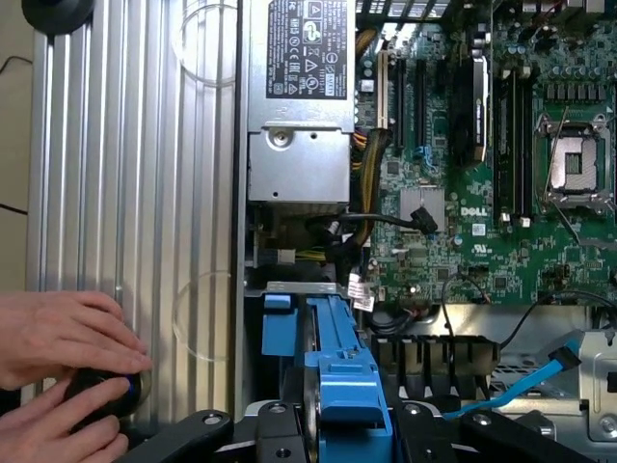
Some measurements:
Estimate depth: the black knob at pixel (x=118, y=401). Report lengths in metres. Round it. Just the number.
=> 0.36
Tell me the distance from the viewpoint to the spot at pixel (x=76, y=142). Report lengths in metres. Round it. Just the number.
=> 0.41
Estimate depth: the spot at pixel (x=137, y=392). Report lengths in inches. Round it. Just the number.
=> 15
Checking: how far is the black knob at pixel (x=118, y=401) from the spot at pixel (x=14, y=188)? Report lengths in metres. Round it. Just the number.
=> 1.25
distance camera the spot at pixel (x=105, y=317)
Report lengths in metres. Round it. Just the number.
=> 0.36
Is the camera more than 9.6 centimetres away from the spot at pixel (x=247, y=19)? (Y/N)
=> Y.
